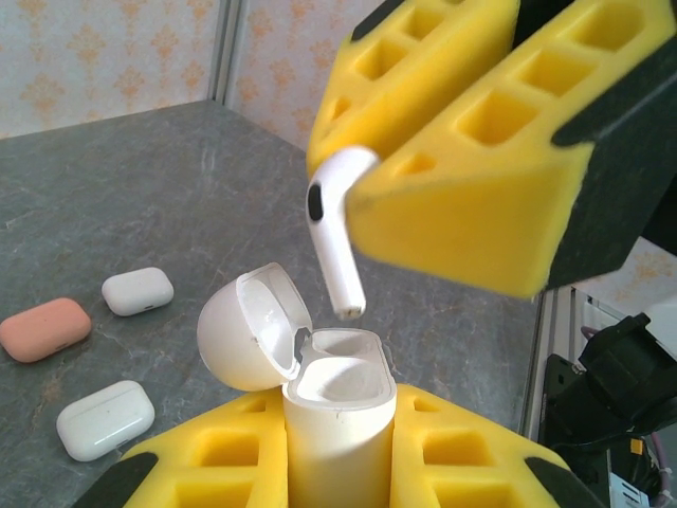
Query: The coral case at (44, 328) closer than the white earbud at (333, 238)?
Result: No.
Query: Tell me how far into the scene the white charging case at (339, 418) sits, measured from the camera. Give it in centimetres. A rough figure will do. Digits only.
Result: 7
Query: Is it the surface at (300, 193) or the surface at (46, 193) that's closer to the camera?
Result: surface at (46, 193)
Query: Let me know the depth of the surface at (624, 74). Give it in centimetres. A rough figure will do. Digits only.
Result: 6
